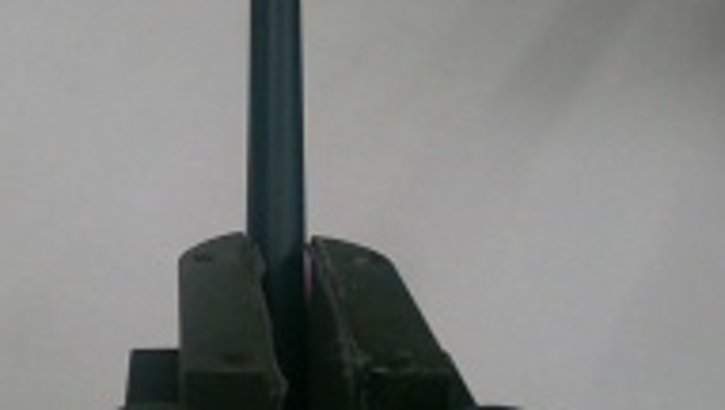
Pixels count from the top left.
How far from the camera would you say the point at <514, 294> is? -> Its depth is about 225 millimetres.
Distance of the point at <480, 89> from the lens? -> About 278 millimetres from the camera.
Find the depth of the point at <434, 237>. -> The point at <434, 237> sits about 231 millimetres away.
